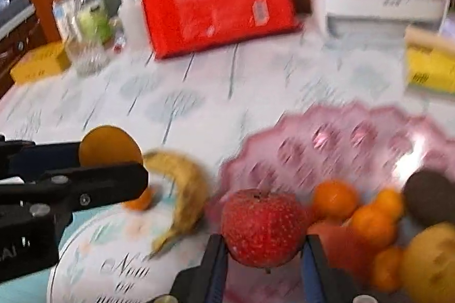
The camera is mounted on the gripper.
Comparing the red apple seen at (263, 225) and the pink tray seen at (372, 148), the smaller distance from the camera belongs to the red apple.
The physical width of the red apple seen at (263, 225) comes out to 3.1 centimetres.
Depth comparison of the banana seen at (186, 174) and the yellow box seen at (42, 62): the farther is the yellow box.
